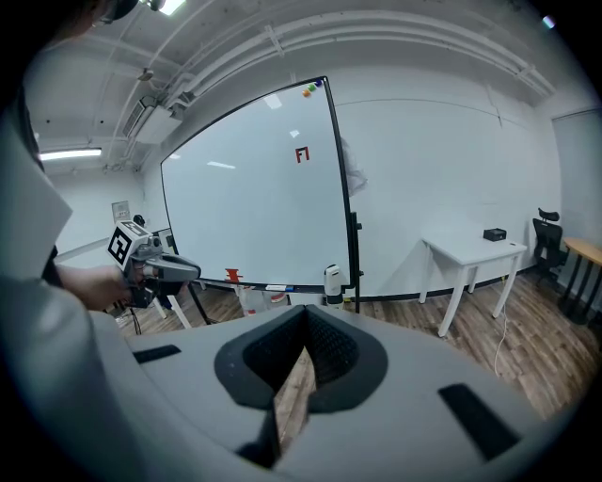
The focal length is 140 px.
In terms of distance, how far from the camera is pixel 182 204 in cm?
74.4

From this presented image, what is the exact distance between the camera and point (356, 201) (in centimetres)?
129.2

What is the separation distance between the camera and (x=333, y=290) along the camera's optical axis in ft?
1.822

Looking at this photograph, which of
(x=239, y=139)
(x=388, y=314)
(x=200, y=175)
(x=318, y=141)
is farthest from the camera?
(x=388, y=314)

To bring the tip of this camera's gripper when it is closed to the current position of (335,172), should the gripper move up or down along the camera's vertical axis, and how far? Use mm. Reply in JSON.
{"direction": "up", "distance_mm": 293}

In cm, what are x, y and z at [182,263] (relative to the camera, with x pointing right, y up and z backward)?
(-26.2, -5.5, -24.8)

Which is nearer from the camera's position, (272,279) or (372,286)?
(272,279)

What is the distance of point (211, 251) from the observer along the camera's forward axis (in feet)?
2.510

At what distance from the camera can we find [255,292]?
143.9 cm

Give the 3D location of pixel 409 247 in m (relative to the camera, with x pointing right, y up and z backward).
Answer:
(1.088, -0.099, -1.254)

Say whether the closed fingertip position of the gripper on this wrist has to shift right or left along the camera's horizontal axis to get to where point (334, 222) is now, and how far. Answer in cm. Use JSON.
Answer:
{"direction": "right", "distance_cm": 12.6}

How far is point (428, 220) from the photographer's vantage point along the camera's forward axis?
44.54 inches

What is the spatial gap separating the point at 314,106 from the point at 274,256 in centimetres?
66.0

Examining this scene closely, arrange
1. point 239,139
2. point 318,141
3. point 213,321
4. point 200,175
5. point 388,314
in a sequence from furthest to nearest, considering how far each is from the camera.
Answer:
point 388,314
point 213,321
point 200,175
point 239,139
point 318,141

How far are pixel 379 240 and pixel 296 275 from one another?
3.482 feet

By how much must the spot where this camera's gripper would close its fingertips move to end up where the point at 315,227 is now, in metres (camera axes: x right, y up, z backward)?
(0.055, 0.094, -0.455)

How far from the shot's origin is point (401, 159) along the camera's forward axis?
1.070 m

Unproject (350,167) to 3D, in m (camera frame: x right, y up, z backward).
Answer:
(0.177, 0.266, -0.489)

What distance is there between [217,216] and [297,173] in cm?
48.3

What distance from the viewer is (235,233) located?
677 millimetres

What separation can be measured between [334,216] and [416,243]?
1249 mm

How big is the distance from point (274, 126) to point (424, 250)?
1.673 metres

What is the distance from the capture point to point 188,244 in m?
0.819

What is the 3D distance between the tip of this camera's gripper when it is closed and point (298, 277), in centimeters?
55.2

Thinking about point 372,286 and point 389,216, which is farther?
point 372,286

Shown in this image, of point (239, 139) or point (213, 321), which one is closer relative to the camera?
point (239, 139)

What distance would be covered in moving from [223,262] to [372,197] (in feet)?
4.356
